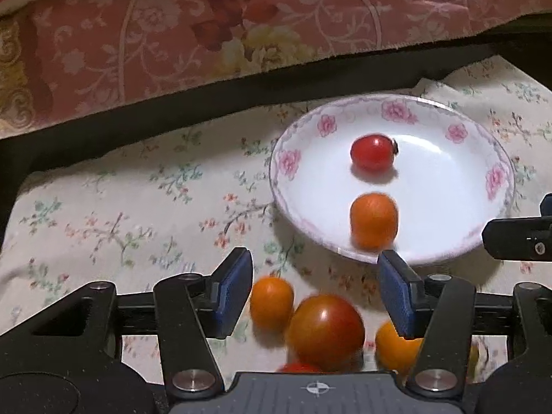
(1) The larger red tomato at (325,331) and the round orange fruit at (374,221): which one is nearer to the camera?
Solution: the larger red tomato
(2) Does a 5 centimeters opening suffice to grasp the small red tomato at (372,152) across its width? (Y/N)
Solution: Y
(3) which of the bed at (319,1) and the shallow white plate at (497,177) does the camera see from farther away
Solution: the bed
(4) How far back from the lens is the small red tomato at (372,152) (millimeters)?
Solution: 318 millimeters
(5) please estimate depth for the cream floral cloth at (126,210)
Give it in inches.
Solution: 12.2 inches
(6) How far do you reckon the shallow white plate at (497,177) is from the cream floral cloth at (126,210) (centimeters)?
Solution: 29.6 centimeters
